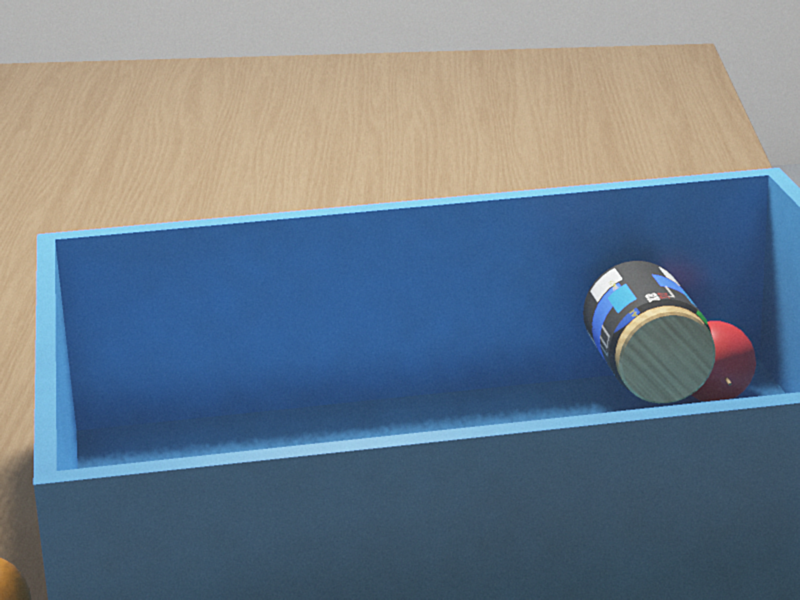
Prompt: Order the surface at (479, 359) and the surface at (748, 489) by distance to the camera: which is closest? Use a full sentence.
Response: Of the surface at (748, 489) and the surface at (479, 359), the one nearer the lens is the surface at (748, 489).

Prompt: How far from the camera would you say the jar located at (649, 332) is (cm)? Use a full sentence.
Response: The range from the camera to the jar located at (649, 332) is 147 centimeters.

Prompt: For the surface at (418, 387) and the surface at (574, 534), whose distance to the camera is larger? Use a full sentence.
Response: Of the surface at (418, 387) and the surface at (574, 534), the more distant from the viewpoint is the surface at (418, 387).

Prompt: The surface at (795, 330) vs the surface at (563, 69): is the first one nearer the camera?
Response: yep

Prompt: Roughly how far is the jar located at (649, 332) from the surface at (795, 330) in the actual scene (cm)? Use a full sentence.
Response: The jar located at (649, 332) and the surface at (795, 330) sit about 15 centimeters from each other.

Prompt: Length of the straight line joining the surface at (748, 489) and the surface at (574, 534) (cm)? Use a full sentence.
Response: The 3D distance between the surface at (748, 489) and the surface at (574, 534) comes to 11 centimeters.

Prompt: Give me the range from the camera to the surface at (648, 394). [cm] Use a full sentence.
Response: The surface at (648, 394) appears at a camera distance of 149 centimeters.

